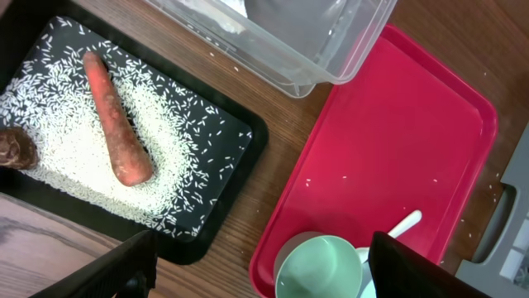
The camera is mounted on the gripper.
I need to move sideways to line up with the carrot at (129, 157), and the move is 13.8 cm left.
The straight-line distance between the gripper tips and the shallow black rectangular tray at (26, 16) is 32.1 cm.
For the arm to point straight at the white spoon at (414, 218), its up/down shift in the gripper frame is 20.7 cm down.
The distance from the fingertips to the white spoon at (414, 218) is 40.6 cm.
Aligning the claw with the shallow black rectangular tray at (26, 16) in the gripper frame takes 22.8 cm left and 7.4 cm up.
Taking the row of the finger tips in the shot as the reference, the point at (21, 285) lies below it.
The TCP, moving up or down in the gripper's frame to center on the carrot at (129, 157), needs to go 5.4 cm down.
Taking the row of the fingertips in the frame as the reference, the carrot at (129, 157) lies above it.
